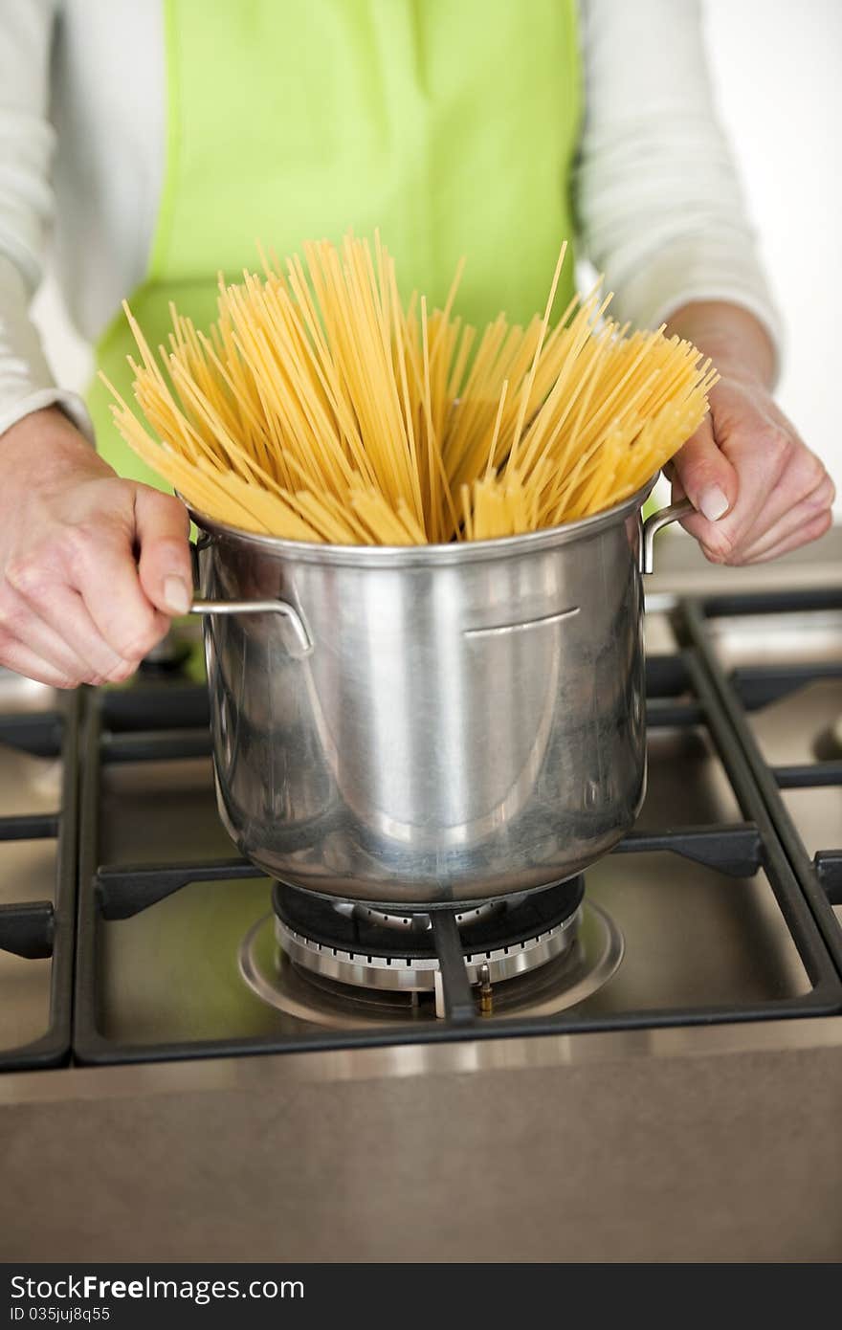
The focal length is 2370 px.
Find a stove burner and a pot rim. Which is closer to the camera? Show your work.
Stove burner: at (421, 1006), depth ≈ 112.4 cm
Pot rim: at (426, 552), depth ≈ 98.8 cm
Compare the depths: 98.8 < 112.4
Closer: pot rim
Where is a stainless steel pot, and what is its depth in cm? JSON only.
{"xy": [429, 704], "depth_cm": 103.0}
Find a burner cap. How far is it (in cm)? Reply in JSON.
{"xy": [411, 938], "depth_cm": 114.2}
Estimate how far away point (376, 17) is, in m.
1.457
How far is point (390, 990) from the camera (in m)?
1.132
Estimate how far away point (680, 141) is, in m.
1.517
